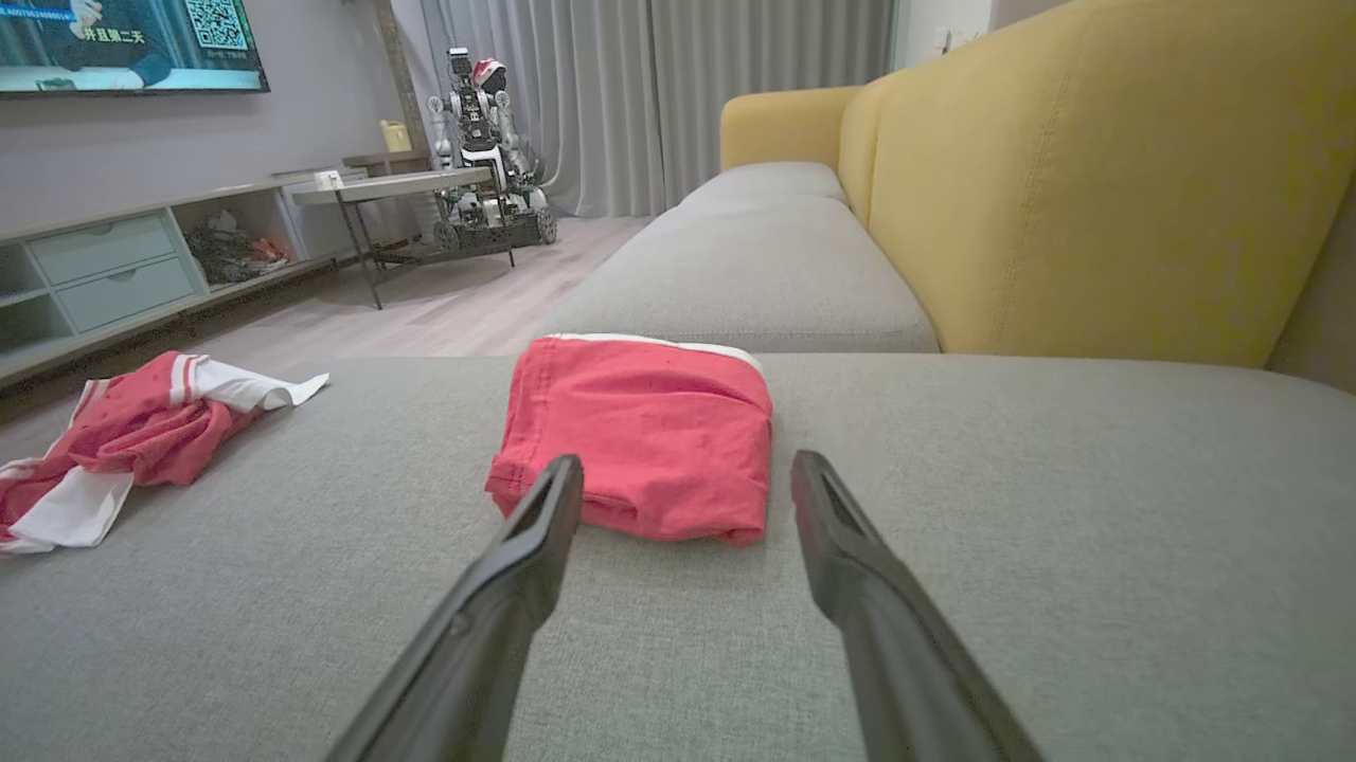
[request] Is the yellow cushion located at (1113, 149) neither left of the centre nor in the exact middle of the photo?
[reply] Yes
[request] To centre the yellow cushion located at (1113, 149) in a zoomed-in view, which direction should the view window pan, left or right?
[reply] Right
